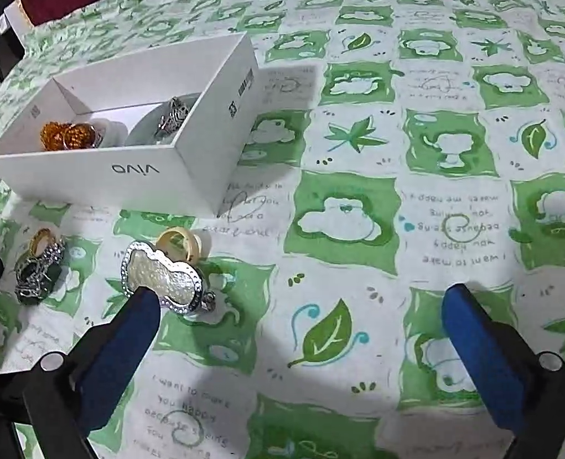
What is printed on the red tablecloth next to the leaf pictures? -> The cloth is green and white, not red; it has writing and cartoon shapes.
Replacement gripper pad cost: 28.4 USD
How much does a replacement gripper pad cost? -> 28.4 USD
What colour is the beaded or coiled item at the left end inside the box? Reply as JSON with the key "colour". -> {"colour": "orange"}
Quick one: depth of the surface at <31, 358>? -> 5.1 inches
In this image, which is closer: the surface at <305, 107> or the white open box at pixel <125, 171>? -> the white open box at pixel <125, 171>
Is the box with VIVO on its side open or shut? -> The box is open, with its contents showing.
